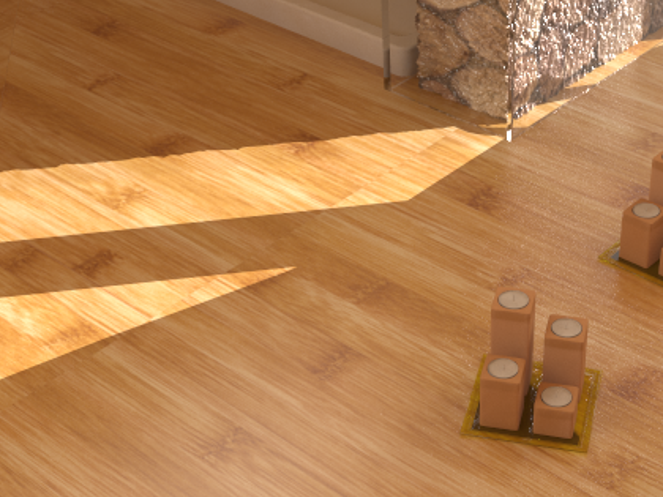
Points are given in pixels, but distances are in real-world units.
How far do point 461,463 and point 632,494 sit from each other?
7.2 inches

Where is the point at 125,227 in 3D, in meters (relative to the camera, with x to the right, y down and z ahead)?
(-0.28, -0.03, 1.92)

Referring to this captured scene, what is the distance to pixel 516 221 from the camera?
6.19ft

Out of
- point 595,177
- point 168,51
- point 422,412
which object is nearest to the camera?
point 422,412

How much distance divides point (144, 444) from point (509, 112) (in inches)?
30.6

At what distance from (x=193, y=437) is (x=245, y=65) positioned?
0.88 meters

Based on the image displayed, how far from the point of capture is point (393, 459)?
1527mm

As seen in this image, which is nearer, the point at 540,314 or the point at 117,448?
the point at 117,448

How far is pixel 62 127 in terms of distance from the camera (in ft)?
7.08

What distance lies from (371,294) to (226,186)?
0.33m

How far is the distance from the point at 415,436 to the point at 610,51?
87 centimetres

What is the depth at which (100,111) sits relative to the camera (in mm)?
2192

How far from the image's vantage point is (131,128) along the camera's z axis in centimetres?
214

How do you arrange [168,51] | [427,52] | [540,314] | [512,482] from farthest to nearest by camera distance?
1. [168,51]
2. [427,52]
3. [540,314]
4. [512,482]

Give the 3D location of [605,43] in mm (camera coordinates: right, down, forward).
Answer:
(419, -314, 2148)

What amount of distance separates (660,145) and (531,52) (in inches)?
9.1

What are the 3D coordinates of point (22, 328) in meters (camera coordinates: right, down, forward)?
(-0.39, 0.10, 1.75)

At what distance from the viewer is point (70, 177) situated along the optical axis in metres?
2.04

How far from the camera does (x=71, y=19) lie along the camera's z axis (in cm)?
246

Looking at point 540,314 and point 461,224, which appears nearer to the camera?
point 540,314

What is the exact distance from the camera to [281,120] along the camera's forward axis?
214 cm

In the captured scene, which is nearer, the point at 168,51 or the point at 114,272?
the point at 114,272

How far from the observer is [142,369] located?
5.49 feet
